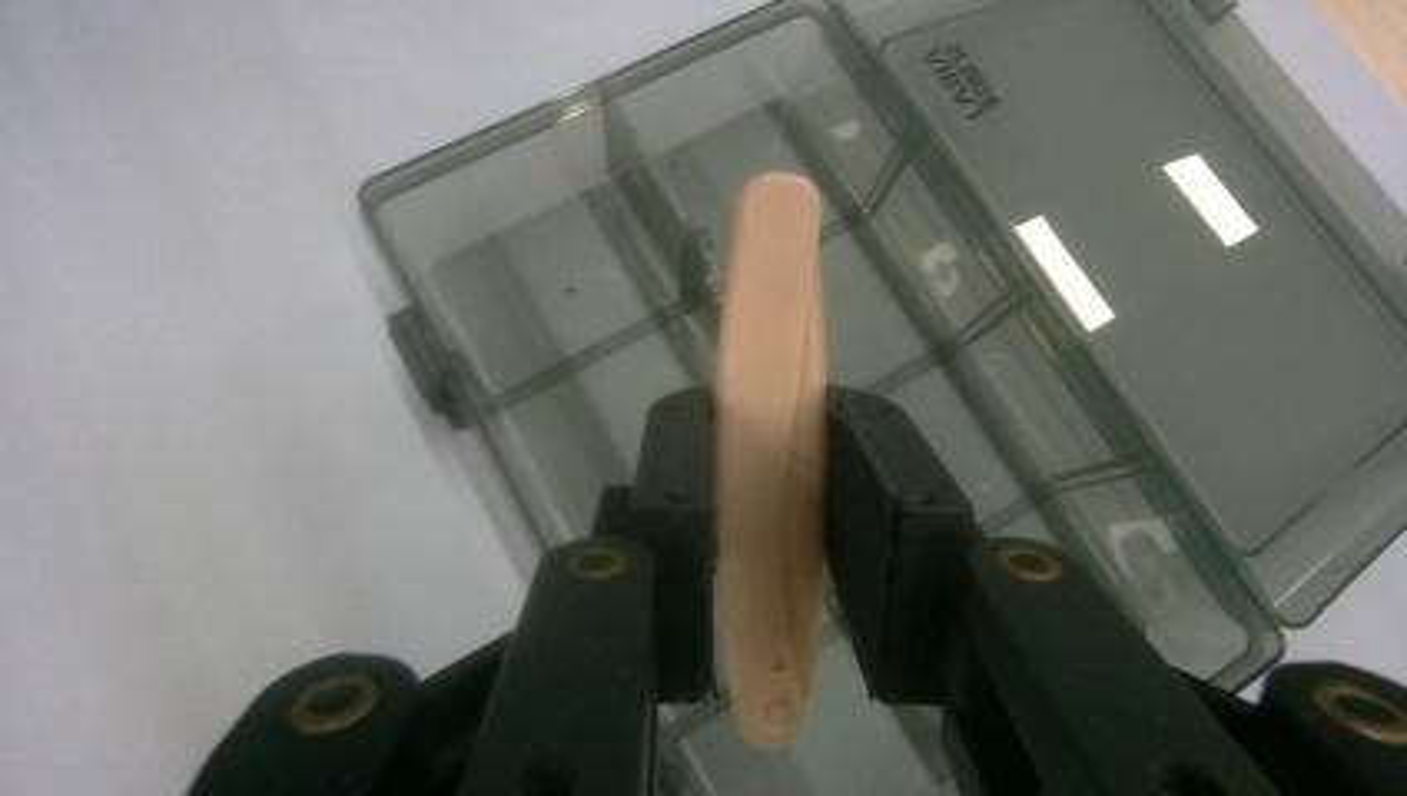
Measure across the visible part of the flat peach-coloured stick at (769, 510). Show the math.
Real size ≈ 7.0 cm
Endpoints: (769, 174), (769, 747)
Size in the image = 747 - 174 = 573 px
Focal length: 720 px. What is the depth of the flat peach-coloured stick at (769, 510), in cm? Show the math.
Distance from the camera = focal length · real size / size in the image = 720 · 7.0 / 573 = 8.8 cm
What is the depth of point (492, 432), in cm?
19.5
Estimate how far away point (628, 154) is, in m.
0.21
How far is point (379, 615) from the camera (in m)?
0.18
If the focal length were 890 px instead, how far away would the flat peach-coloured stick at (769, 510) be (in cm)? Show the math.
Distance from the camera = focal length · real size / size in the image = 890 · 7.0 / 573 = 10.9 cm
